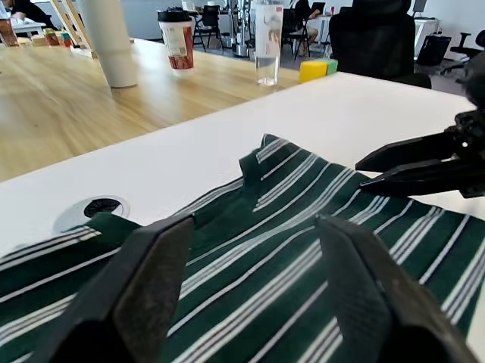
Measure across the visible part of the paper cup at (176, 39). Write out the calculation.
Physical span ≈ 7.1 cm
Endpoints: (162, 39), (192, 39)
Span in the image = 192 - 162 = 30 px
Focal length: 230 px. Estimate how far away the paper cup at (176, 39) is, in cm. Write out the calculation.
Distance from the camera = focal length × physical span / span in the image = 230 × 7.1 / 30 = 54.4 cm
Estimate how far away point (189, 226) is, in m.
0.094
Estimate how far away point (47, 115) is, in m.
0.400
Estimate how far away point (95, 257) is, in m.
0.167
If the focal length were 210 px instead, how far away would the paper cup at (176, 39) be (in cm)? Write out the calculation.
Distance from the camera = focal length × physical span / span in the image = 210 × 7.1 / 30 = 49.7 cm
